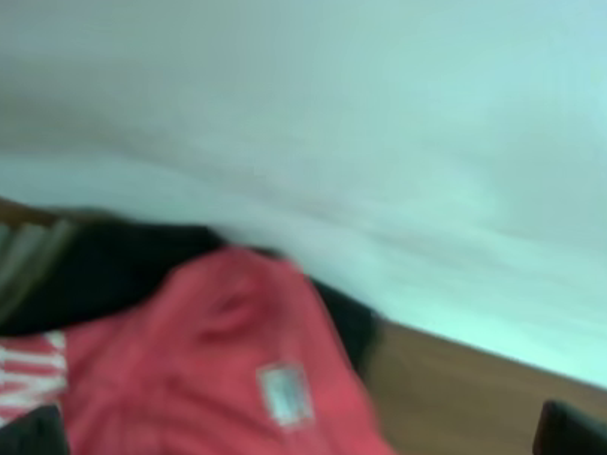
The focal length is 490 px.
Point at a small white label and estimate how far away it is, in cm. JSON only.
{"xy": [286, 391], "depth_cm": 31.2}
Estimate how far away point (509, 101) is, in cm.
24.6
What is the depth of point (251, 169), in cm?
32.7
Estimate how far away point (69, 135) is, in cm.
33.8
